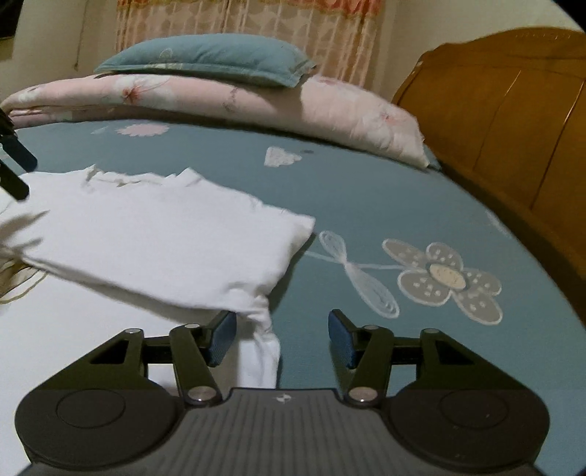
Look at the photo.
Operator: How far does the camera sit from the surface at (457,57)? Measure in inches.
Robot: 29.6 inches from the camera.
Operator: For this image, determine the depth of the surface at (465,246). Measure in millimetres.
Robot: Somewhere near 332 millimetres.
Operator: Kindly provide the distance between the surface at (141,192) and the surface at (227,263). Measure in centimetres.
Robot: Around 18.5 centimetres, point to point.
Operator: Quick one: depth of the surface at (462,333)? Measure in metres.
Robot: It's 0.188 metres away.
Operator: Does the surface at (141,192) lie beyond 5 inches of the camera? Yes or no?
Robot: yes
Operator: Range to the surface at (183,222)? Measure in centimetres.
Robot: I'd say 24.1 centimetres.
